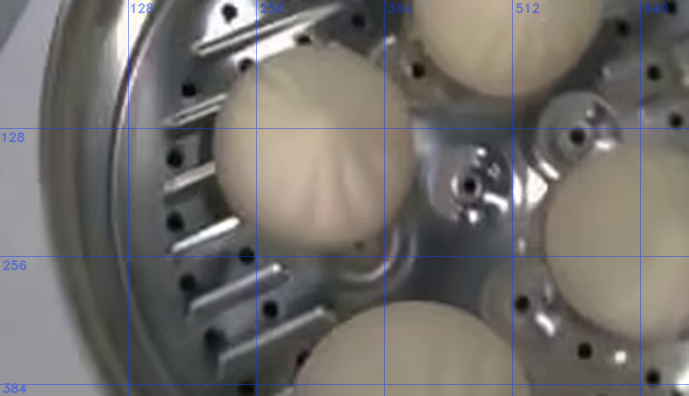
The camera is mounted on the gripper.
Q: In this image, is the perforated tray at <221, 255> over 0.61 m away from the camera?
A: No.
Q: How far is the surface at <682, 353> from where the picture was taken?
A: 0.315 m from the camera.
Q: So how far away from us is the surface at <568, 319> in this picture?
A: It's roughly 0.322 m from the lens.
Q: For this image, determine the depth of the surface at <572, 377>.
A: 0.317 m, roughly.
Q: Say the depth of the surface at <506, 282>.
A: Roughly 0.324 m from the viewpoint.
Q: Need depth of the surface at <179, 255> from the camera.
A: Depth: 0.318 m.
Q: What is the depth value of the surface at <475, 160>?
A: Roughly 0.332 m from the viewpoint.
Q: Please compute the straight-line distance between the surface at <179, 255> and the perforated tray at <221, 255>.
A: ~0.016 m
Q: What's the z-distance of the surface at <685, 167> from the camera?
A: Roughly 0.304 m from the viewpoint.
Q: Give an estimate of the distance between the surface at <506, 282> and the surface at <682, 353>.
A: The distance is about 0.077 m.
